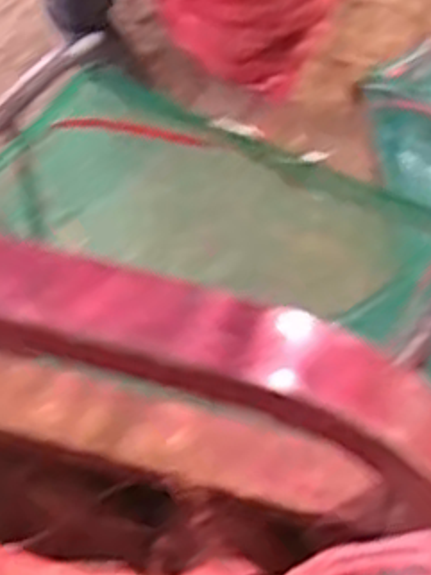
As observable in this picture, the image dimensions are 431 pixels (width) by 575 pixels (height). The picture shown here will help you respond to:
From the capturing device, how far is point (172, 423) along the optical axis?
583 millimetres

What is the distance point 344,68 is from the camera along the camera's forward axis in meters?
1.839

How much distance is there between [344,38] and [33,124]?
1102mm

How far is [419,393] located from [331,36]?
1479mm

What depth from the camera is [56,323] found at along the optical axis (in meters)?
0.461

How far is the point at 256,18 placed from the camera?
1.740 m

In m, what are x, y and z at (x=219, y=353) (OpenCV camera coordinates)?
(0.001, 0.027, 0.461)

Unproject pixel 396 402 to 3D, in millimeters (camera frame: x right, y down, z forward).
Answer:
(76, 48, 479)

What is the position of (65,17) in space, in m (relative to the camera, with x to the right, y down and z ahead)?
(-0.241, -0.432, 1.766)

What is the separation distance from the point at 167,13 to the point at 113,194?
31.3 cm

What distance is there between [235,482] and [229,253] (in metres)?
1.045

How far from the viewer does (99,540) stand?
0.624 m

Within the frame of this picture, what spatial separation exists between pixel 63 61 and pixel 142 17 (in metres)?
0.978

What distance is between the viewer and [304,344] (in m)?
0.470

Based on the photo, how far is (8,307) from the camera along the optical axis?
462 millimetres

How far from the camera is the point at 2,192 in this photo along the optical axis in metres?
0.946

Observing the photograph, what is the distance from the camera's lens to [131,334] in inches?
18.16
